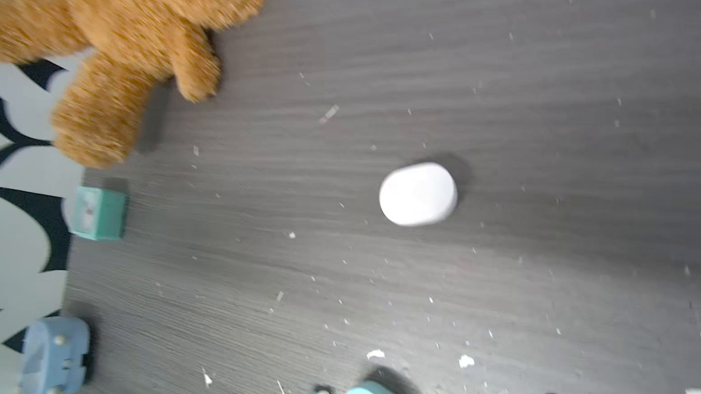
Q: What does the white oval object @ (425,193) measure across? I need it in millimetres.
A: about 60 millimetres
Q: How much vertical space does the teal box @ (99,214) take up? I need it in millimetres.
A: about 29 millimetres
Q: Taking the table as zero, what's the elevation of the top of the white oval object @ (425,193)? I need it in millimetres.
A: about 26 millimetres
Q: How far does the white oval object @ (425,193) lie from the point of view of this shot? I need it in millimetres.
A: about 226 millimetres
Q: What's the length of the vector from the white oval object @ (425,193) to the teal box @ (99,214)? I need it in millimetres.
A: about 424 millimetres
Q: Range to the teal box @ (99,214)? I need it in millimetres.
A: about 382 millimetres
